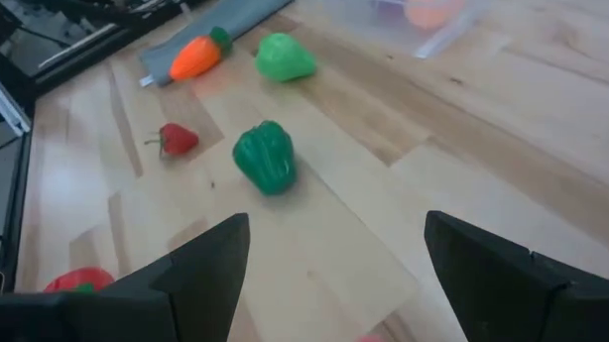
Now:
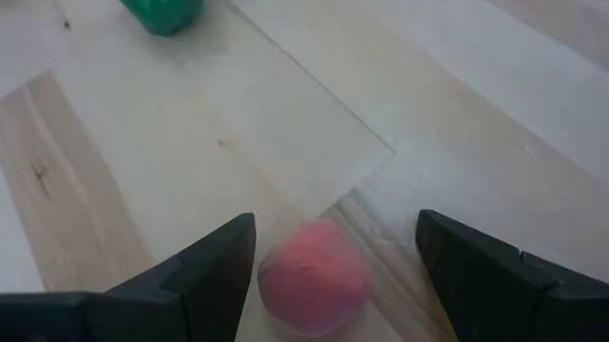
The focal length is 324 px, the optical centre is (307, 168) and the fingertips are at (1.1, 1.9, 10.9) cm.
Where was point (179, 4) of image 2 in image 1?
[283, 180]
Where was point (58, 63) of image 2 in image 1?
[208, 213]
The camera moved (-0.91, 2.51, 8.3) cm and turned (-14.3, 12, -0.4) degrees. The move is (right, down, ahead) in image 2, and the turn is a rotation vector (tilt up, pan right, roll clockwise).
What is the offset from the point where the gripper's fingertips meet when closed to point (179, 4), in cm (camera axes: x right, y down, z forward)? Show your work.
In image 1: (283, 180)
Lens distortion: small
With the camera's turn undone = (283, 180) rotated by (14.3, -12, 0.4) degrees = (211, 96)
Shift in y = 96 - 4 = 92 px
Pixels from centre = 96 - 168 = -72 px
Depth = (focal length * move down - pixels from centre * move ahead) / shift = (324 * 2.51 - (-72) * 8.3) / 92 = (813.24 - (-597.6)) / 92 = 1410.84 / 92 = 15.3 cm
Right of the camera: about -6.2 cm
Down from the camera: about -7.8 cm
Offset = (right, down, depth) - fingertips = (-6.2, -7.8, 15.3) - (1.1, 1.9, 10.9) = (-7.3, -9.7, 4.4) cm
Between the fingers? no
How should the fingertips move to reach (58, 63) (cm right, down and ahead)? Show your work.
In image 1: (208, 213)
Lens distortion: small
With the camera's turn undone = (208, 213) rotated by (14.3, -12, 0.4) degrees = (128, 131)
Shift in x = 128 - 58 = 70 px
Pixels from centre = 128 - 307 = -179 px
Depth = (focal length * move right - pixels from centre * move ahead) / shift = (324 * (-0.91) - (-179) * 8.3) / 70 = (-294.84 - (-1485.7)) / 70 = 1190.86 / 70 = 17.0 cm
Right of the camera: about -13.3 cm
Down from the camera: about -5.6 cm
Offset = (right, down, depth) - fingertips = (-13.3, -5.6, 17.0) - (1.1, 1.9, 10.9) = (-14.4, -7.5, 6.1) cm
Between the fingers? no
